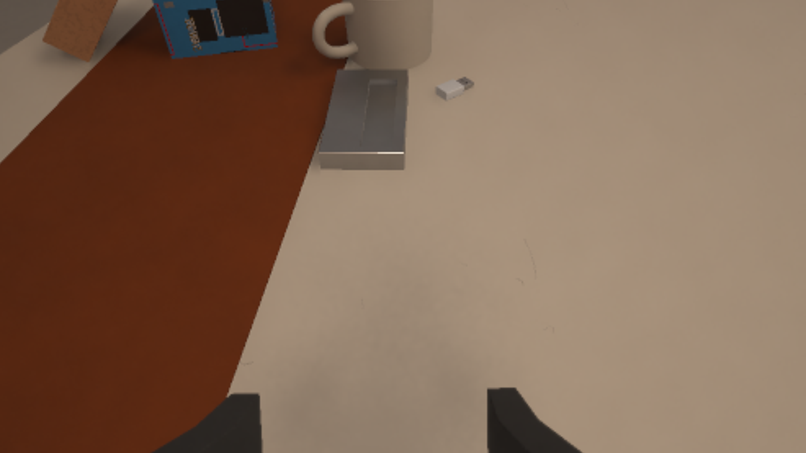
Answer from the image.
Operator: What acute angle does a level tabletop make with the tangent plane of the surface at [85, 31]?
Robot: 90°
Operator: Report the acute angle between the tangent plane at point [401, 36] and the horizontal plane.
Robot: 88°
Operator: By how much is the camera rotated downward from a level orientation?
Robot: 44°
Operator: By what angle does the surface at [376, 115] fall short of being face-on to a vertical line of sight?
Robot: 0°
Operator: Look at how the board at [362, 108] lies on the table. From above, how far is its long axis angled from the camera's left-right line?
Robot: 88°
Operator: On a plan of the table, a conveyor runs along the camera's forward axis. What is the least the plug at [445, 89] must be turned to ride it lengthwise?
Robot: 55°
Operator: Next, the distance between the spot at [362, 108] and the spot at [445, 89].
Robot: 7.8 cm
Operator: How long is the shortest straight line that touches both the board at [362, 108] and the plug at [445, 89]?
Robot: 2.3 cm
